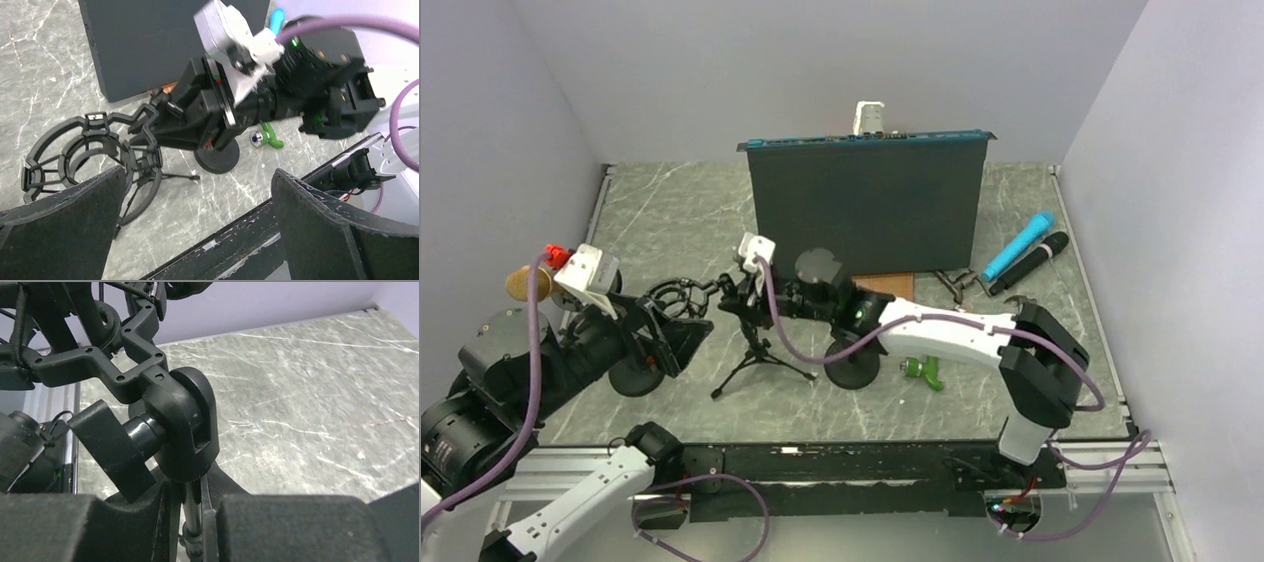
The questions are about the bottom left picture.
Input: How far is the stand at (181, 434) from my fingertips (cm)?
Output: 6.2
